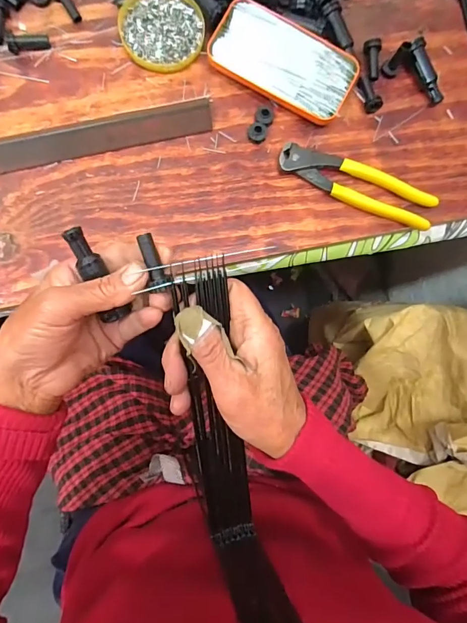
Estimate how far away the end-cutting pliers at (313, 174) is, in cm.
40.2
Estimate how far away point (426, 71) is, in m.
0.408
